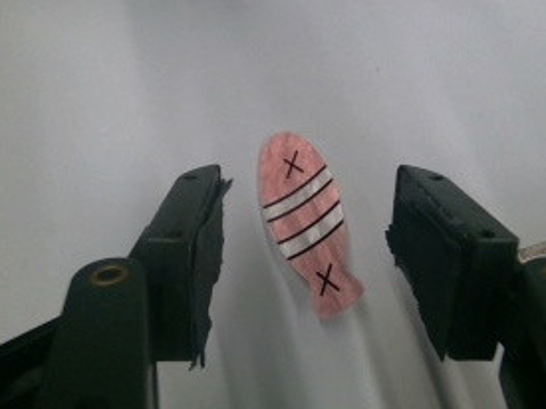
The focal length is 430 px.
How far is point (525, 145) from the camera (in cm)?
15.3
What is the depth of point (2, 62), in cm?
14.0
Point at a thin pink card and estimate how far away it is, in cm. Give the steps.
Pixel: (298, 191)
Edges: (273, 136), (343, 309)
Apparent size = sqrt((343 - 273)^2 + (309 - 136)^2) = 187 px
Actual size ≈ 5.6 cm
Distance from the camera = focal length * actual size / apparent size = 430 * 5.6 / 187 = 12.9 cm
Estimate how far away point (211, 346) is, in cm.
11.5
